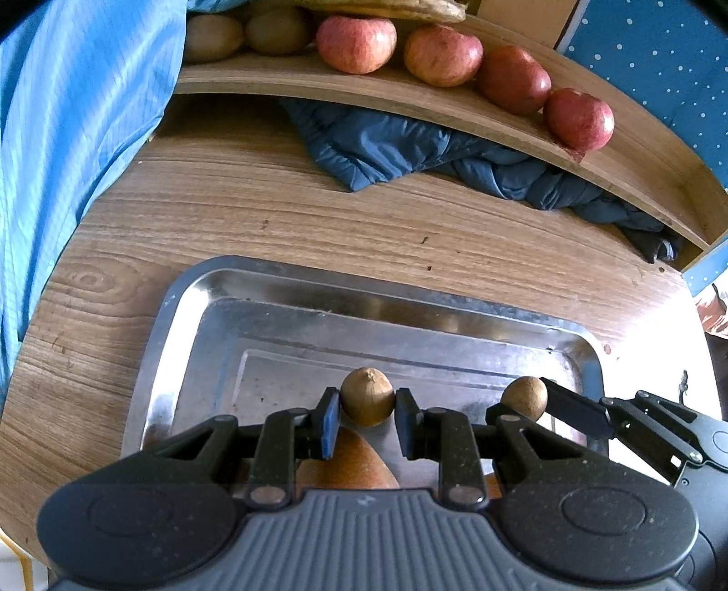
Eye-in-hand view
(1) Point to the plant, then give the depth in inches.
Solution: not found
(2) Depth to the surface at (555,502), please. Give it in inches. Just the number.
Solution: 1.9
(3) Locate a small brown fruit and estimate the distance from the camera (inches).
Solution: (366,394), 5.5 in
